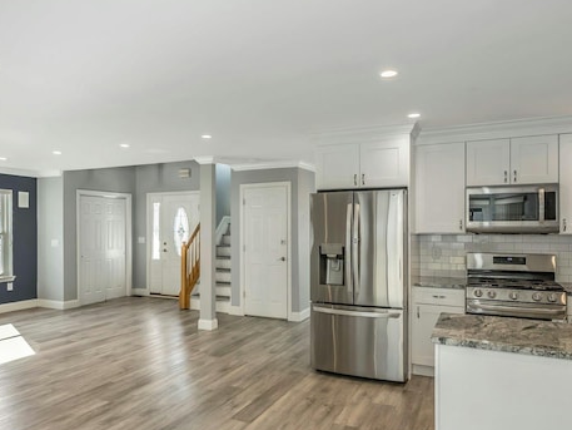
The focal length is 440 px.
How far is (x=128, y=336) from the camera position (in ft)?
18.8

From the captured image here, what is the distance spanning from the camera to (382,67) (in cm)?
258

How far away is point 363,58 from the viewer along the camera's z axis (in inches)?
96.2

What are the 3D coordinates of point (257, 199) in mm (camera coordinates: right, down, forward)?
(-459, -239, 6901)

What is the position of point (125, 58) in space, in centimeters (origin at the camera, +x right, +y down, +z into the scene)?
(-88, -86, 237)

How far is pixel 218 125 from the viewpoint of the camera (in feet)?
13.3

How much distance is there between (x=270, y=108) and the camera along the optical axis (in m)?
3.45

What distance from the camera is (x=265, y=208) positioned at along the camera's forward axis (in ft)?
22.4

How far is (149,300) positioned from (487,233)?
6345 millimetres

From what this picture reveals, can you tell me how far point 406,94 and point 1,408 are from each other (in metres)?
3.97

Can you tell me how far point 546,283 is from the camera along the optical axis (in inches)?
158

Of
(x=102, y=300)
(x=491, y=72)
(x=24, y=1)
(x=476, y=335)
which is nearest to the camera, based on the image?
(x=24, y=1)

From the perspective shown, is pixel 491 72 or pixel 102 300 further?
pixel 102 300

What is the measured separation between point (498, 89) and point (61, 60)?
2795 mm

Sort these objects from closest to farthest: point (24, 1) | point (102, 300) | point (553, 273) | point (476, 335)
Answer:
point (24, 1), point (476, 335), point (553, 273), point (102, 300)

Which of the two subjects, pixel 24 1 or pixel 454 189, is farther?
pixel 454 189

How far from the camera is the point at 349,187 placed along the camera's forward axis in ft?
14.2

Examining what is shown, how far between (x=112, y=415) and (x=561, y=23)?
3.81 meters

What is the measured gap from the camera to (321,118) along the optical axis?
3798 millimetres

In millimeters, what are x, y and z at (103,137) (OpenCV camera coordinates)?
(-1920, -815, 4529)

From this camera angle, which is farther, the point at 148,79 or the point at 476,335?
the point at 148,79

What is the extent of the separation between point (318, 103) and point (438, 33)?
4.20 ft

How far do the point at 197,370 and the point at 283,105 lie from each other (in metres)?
2.77
